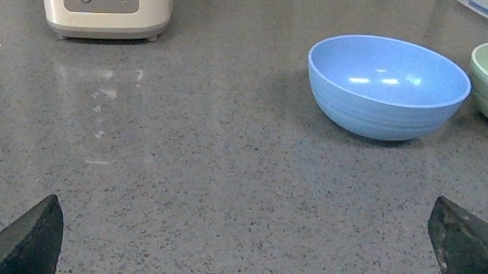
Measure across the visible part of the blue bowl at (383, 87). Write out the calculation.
Physical size: about 12.3 cm
Edges: (311, 87), (469, 87)
Size in pixels = 469 - 311 = 158 px
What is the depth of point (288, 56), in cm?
51.5
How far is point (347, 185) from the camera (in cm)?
32.8
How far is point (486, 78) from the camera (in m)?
0.375
